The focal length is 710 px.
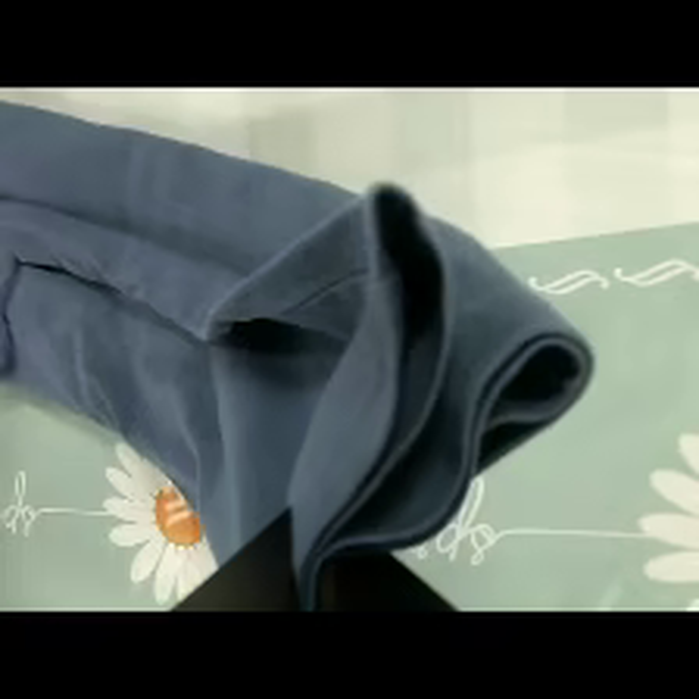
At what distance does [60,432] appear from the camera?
445mm

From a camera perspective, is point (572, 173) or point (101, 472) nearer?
point (572, 173)

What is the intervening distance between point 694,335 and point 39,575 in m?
0.405

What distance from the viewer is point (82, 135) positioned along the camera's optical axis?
0.393 meters

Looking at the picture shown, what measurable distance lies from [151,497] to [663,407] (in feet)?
0.907

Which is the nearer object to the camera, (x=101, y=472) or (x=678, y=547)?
(x=678, y=547)

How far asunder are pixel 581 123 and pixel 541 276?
66 millimetres

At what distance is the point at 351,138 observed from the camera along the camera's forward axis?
0.352 metres

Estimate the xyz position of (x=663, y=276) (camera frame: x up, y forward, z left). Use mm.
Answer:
(47, 303, -152)

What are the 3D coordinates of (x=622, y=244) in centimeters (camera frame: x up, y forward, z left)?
(6.1, 30.7, -13.7)

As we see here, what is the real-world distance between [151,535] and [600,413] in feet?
0.851

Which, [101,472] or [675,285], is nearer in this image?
[675,285]

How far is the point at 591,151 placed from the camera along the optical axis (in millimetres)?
305

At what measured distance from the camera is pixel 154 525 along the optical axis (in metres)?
0.426

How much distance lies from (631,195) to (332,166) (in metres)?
0.139

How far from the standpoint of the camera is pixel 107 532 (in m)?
0.441

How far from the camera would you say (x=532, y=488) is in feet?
1.127

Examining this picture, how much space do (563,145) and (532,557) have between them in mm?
192

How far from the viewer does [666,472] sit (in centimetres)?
31.6

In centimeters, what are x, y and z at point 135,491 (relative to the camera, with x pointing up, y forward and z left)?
(-6.2, 42.8, 10.0)

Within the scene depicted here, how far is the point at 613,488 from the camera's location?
1.074 feet
